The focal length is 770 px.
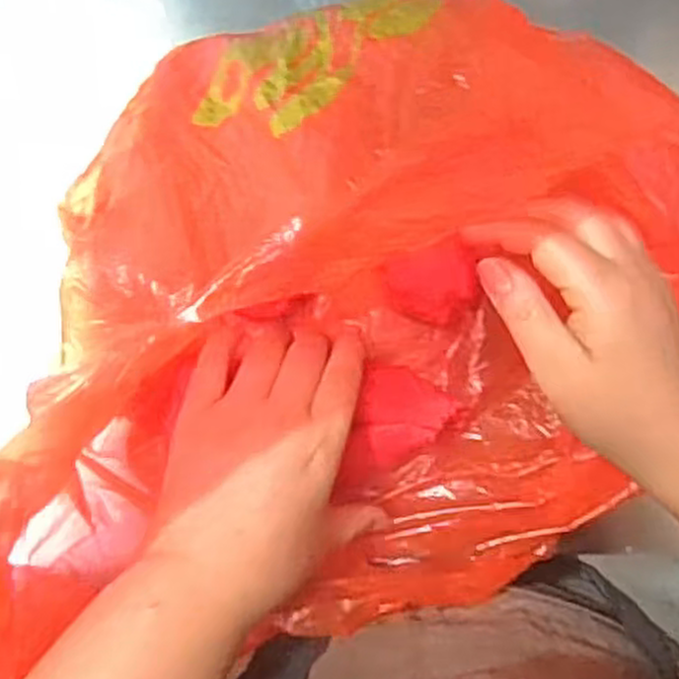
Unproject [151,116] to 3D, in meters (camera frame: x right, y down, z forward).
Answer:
(-0.090, -0.107, 0.354)

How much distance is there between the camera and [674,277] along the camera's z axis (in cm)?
35.5

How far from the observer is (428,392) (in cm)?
41.2

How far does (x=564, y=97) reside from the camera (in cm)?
27.1

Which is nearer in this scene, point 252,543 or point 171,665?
point 171,665

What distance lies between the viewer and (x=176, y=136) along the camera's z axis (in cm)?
33.5

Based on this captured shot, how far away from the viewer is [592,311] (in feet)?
1.037

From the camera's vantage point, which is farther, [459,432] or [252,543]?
[459,432]

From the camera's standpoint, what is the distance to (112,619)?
0.306 m

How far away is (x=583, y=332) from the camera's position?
321 millimetres

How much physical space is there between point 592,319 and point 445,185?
0.101m

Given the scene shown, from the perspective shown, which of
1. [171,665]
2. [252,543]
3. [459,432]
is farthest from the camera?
[459,432]

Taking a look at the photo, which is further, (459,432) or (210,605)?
(459,432)

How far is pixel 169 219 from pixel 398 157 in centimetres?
9.8

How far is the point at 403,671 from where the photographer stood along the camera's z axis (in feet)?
1.121

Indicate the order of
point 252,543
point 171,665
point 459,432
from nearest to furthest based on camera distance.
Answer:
point 171,665
point 252,543
point 459,432

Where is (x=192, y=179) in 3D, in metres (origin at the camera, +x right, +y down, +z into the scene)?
(-0.060, -0.066, 0.305)

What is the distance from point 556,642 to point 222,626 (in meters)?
0.151

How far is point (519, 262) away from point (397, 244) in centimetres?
9.5

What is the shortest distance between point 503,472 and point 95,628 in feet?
0.728

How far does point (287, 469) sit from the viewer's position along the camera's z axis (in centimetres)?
34.9

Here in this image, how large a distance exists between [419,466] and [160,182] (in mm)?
219

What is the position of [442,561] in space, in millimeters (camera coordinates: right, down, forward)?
(52, 110, 411)
